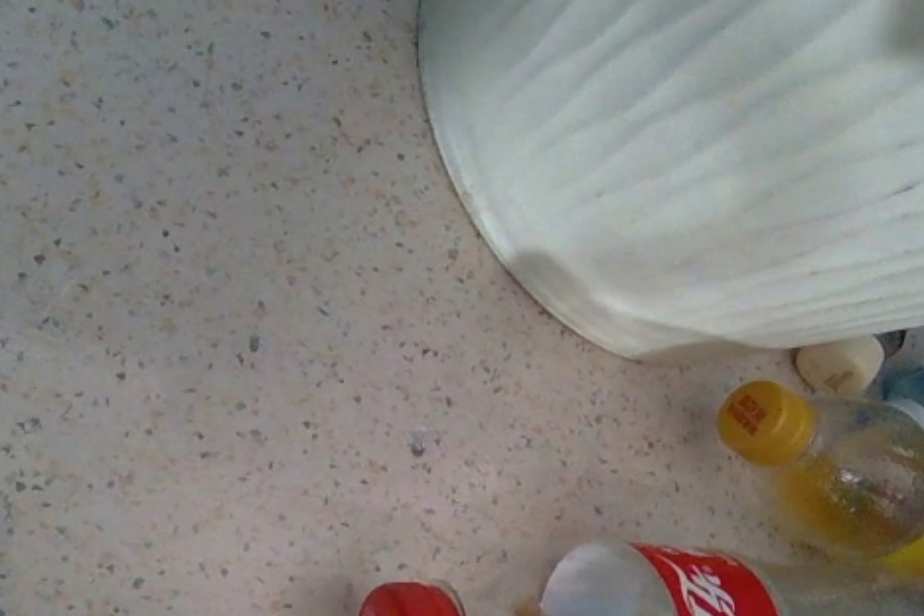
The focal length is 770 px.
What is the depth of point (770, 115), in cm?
18.2
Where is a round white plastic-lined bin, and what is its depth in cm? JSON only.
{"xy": [729, 151], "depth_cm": 19.5}
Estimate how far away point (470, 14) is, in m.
0.251
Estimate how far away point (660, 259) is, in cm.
23.6
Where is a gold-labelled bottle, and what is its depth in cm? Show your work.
Pixel: (869, 482)
Endpoints: (846, 552), (915, 423)
Span in the image = √((915 - 846)² + (552 - 423)²) = 146 px
Actual span ≈ 5.7 cm
Depth = focal length · actual span / span in the image = 770 · 5.7 / 146 = 30.1 cm
